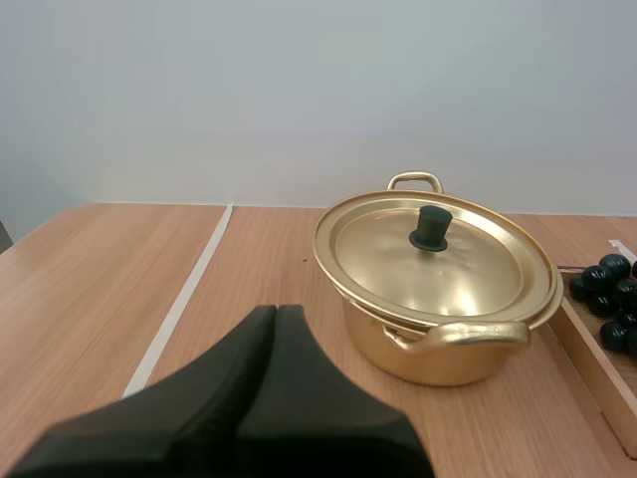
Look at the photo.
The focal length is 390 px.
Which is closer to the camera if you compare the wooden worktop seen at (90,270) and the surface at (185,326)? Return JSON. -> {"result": "surface at (185,326)"}
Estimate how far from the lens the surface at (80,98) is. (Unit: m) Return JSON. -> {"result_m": 0.43}
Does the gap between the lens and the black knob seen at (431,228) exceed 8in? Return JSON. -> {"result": true}
